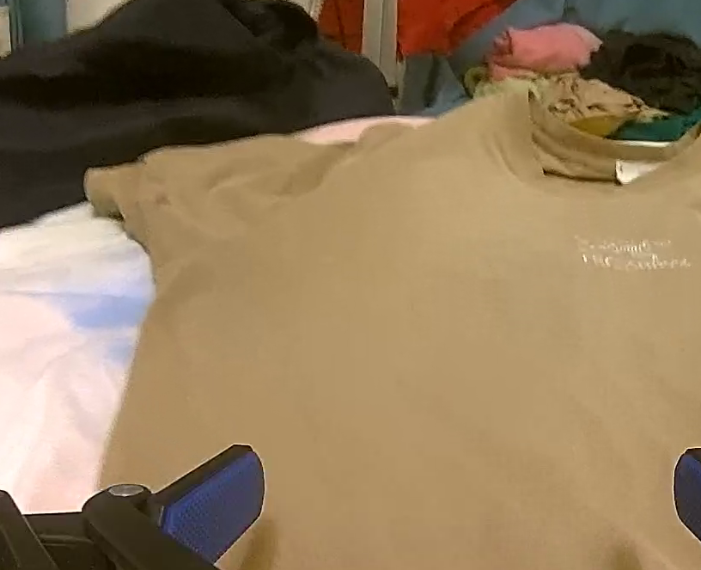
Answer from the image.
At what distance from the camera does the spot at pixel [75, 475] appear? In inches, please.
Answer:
about 8.2 inches
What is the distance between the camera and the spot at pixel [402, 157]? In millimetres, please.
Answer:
about 435 millimetres
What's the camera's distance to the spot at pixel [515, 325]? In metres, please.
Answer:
about 0.278 metres
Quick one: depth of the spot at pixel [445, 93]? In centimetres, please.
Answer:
about 133.3 centimetres
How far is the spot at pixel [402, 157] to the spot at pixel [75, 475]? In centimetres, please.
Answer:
about 30.7 centimetres
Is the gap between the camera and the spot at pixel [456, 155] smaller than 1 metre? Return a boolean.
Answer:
true
